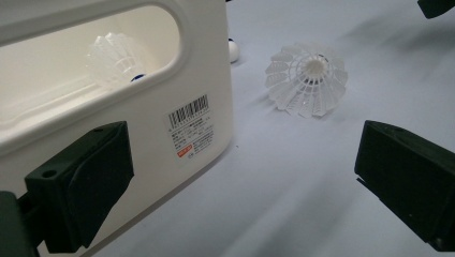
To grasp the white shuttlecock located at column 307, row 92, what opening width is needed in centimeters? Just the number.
6.4

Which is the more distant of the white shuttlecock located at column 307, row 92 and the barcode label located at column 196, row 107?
white shuttlecock

